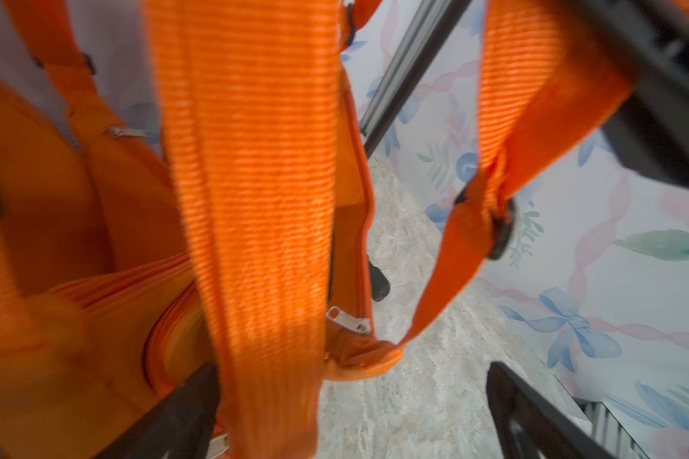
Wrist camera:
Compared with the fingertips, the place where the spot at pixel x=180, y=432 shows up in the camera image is lower.
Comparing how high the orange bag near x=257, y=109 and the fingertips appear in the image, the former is higher.
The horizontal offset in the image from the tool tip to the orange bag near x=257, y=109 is 2.0 cm left.
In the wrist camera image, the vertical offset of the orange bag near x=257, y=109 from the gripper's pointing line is 8.1 cm up.
